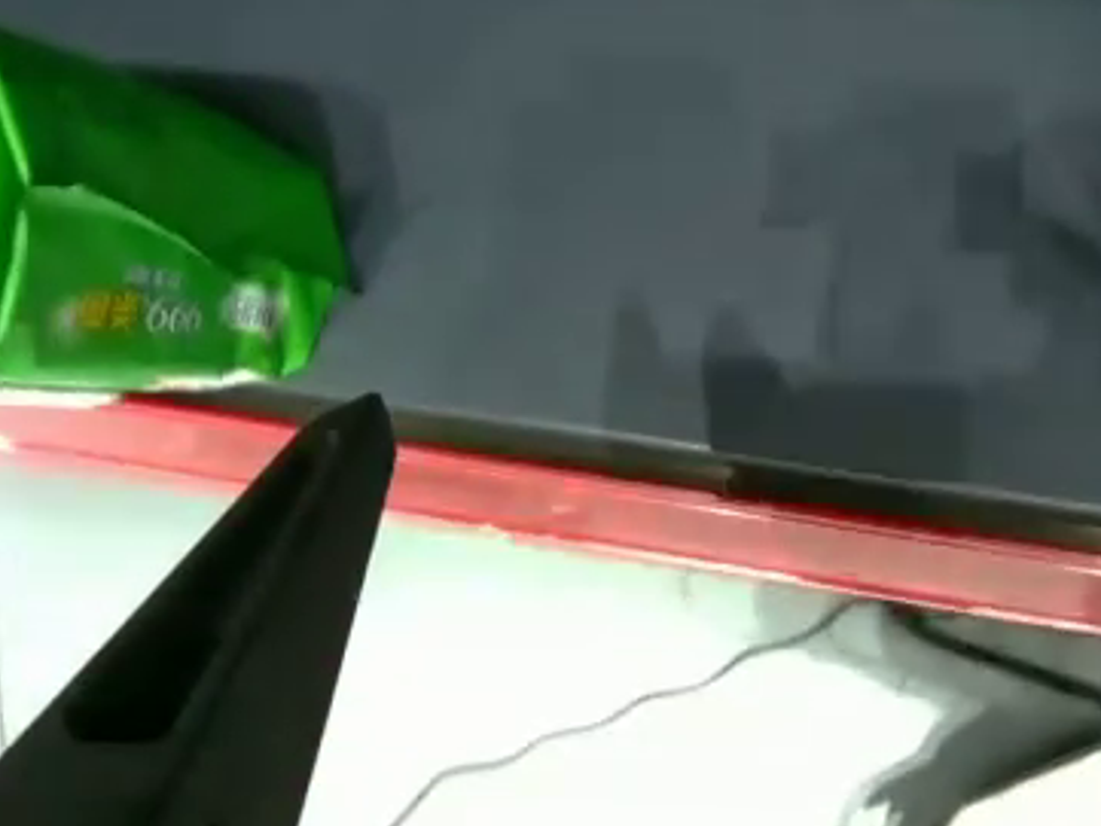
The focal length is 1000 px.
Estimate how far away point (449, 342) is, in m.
0.27
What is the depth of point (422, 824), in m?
1.17
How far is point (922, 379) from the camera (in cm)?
24.8
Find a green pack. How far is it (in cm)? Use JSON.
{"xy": [28, 205], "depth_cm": 18.3}
